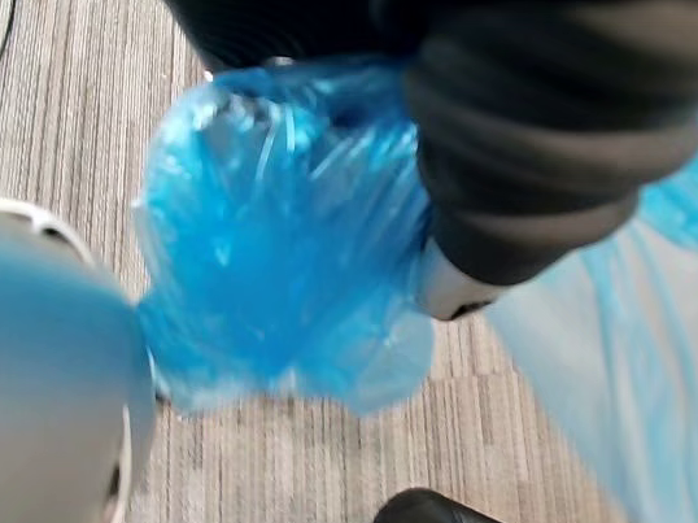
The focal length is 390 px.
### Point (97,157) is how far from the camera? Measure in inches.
21.9 inches.

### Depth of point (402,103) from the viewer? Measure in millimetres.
76 millimetres.

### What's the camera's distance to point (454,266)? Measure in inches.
3.1 inches.

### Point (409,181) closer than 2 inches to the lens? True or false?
False.

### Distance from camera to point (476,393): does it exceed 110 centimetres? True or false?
False.

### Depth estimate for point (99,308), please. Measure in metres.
0.148 metres.

